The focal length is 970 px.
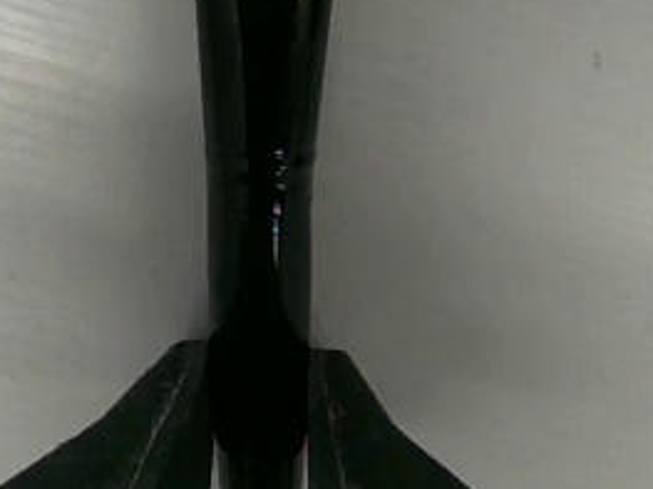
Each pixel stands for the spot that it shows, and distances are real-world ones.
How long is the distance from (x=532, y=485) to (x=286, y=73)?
88mm

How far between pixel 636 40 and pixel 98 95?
72 mm

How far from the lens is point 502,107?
134mm

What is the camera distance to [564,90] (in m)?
0.13

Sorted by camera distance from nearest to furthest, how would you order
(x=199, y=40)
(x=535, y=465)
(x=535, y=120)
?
(x=199, y=40), (x=535, y=120), (x=535, y=465)

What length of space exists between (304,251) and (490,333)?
3.7 centimetres

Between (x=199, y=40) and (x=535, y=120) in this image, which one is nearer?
(x=199, y=40)

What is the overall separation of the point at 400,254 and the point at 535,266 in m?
0.02

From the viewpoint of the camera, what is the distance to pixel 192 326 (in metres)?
0.14

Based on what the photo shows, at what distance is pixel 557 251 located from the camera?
0.475 ft

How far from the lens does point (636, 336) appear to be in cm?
15.3

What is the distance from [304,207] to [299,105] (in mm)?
15

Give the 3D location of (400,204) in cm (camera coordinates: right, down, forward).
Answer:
(1.1, -0.6, 13.9)

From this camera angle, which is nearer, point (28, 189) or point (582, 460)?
point (28, 189)

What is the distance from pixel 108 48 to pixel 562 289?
0.246 feet

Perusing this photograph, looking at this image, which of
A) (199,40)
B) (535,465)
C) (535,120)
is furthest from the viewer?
(535,465)

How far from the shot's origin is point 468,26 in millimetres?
128

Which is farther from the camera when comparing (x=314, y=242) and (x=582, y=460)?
(x=582, y=460)

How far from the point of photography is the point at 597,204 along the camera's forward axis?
14.2cm

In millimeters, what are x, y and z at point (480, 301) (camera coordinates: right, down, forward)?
(23, 9, 147)

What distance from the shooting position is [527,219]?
0.14 meters

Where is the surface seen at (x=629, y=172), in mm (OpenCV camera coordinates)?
(43, -10, 140)

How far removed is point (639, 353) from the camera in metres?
0.15
